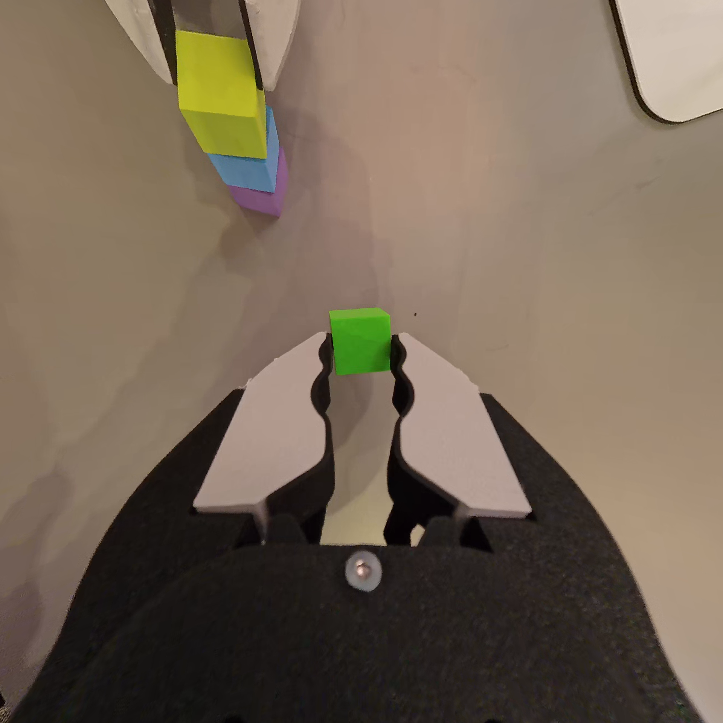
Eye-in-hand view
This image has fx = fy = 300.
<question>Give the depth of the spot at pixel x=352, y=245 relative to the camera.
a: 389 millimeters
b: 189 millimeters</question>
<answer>b</answer>
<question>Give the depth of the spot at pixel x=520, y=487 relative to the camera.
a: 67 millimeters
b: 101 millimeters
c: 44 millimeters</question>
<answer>a</answer>
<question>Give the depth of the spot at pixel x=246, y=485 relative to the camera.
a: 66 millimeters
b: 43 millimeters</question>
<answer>a</answer>
